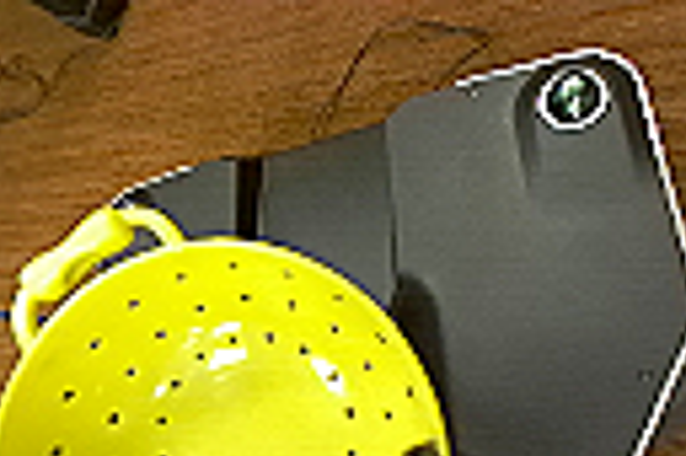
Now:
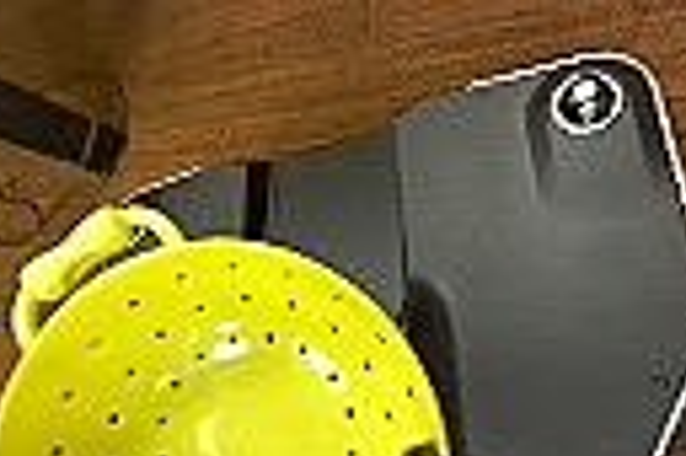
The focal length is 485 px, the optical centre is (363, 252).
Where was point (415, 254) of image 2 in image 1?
[404, 249]
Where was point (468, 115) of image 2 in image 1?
[458, 110]
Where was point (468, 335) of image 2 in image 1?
[457, 330]
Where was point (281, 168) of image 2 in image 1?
[271, 165]
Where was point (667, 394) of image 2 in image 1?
[651, 387]
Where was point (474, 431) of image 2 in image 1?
[462, 425]
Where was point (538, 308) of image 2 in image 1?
[525, 303]
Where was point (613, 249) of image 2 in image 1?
[599, 244]
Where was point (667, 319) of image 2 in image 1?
[651, 313]
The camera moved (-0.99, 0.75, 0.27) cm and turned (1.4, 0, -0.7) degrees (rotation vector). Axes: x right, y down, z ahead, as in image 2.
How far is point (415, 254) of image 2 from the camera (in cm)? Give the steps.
In image 1: (404, 249)
Lens distortion: small
With the camera's turn undone = (404, 249) rotated by (-1.4, 0, 0.7) degrees = (404, 261)
Disparity in x = 404 - 415 = -11 px
Pixels from centre = 404 - 363 = 41 px
Depth = (focal length * move right - pixels from centre * move ahead) / disparity = (485 * (-0.99) - 41 * 0.27) / (-11) = (-480.15 - 11.07) / (-11) = -491.22 / (-11) = 44.7 cm
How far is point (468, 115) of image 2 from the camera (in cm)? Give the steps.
In image 1: (458, 110)
Lens distortion: small
With the camera's turn undone = (458, 110) rotated by (-1.4, 0, 0.7) degrees = (459, 124)
Disparity in x = 459 - 468 = -9 px, too small to triangulate
Estimated depth ≈ 46.0 cm
